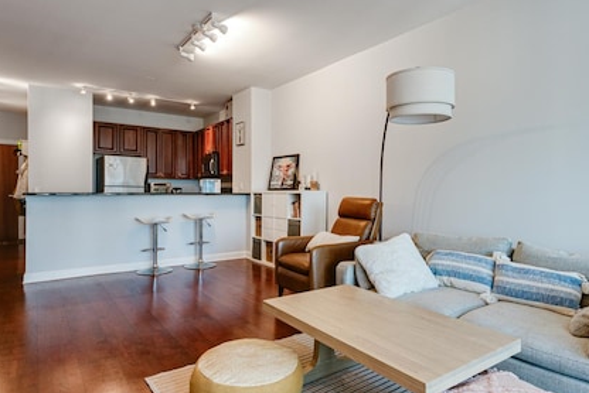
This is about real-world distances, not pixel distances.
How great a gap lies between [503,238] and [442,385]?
71.3 inches

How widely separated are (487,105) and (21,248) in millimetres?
8136

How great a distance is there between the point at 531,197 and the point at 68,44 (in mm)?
4641

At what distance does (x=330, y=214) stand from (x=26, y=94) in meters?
5.34

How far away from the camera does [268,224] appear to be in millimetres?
5396

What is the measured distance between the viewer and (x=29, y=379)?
2395 mm

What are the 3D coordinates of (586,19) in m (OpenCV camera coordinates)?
(1.94, -1.18, 2.34)

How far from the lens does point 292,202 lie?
4.97 metres

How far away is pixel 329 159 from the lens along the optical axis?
4.73 meters

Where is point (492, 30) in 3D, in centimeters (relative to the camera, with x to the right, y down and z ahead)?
(158, -132, 288)

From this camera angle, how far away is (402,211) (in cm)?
374

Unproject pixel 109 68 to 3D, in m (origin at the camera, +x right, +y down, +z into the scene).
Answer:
(-2.28, -1.61, 5.05)

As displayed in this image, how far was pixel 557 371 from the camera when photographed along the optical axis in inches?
66.2

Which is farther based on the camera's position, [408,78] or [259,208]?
[259,208]

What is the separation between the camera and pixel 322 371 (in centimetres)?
225

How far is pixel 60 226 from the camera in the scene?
16.3 ft

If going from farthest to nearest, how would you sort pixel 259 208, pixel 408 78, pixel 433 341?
pixel 259 208, pixel 408 78, pixel 433 341

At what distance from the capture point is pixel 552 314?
2.08 metres

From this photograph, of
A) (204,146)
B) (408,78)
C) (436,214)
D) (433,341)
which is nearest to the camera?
(433,341)

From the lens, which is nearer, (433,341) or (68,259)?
(433,341)

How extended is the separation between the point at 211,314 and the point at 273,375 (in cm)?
186

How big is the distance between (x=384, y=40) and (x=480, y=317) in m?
2.88

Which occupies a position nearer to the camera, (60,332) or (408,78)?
(408,78)
